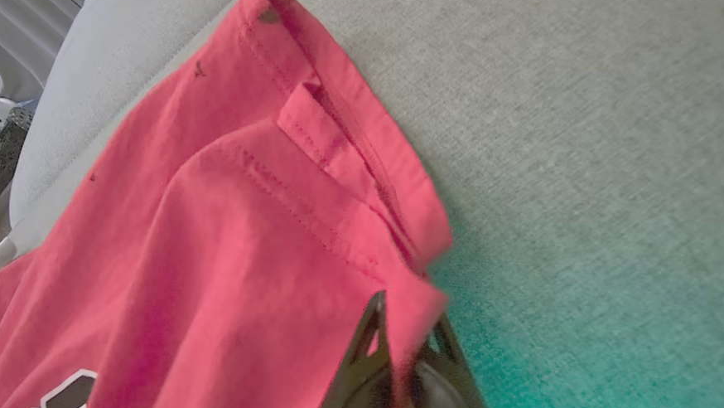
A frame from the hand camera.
Q1. Tell me the distance between the camera and the point at (x=677, y=94).
A1. Approx. 4.4 inches

Q2. Tell me the distance between the camera and the point at (x=553, y=278).
A2. Approx. 4.1 inches

Q3. Tell me the distance between the camera and the point at (x=495, y=178).
A3. Approx. 5.0 inches

Q4. Tell me the distance between the camera and the point at (x=69, y=266).
A4. Approx. 7.7 inches

Q5. Tell me the distance between the camera and the point at (x=595, y=219).
A5. Approx. 4.2 inches

Q6. Tell me the distance between the camera and the point at (x=494, y=360).
A6. Approx. 4.1 inches

